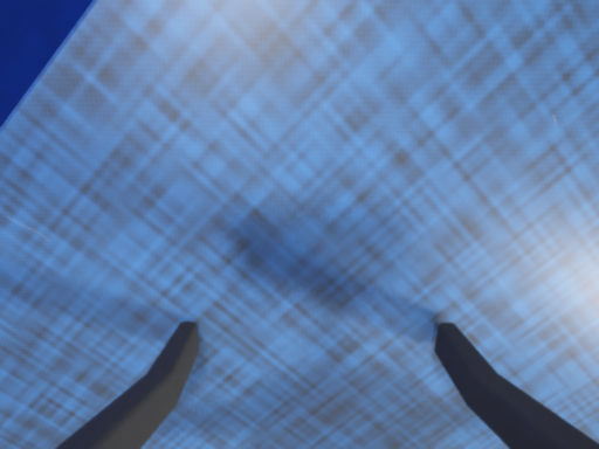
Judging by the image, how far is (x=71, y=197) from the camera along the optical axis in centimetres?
11.5

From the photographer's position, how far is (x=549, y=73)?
108 millimetres

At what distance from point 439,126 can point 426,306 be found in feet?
0.23

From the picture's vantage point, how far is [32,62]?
30.1cm

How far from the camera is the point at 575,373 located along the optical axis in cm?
14.8

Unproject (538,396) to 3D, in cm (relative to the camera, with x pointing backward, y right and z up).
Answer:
(-15.1, 10.6, -7.7)

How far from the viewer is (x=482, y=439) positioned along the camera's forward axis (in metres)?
0.16

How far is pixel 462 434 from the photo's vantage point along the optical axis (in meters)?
0.16

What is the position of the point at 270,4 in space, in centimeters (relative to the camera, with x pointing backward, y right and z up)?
(-9.9, -0.8, 6.4)

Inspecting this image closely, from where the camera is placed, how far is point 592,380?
0.489 feet

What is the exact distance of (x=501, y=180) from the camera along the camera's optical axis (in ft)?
0.39

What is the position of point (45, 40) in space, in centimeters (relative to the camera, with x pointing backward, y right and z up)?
(-29.3, -22.0, 15.9)

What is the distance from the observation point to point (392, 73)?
0.11 m
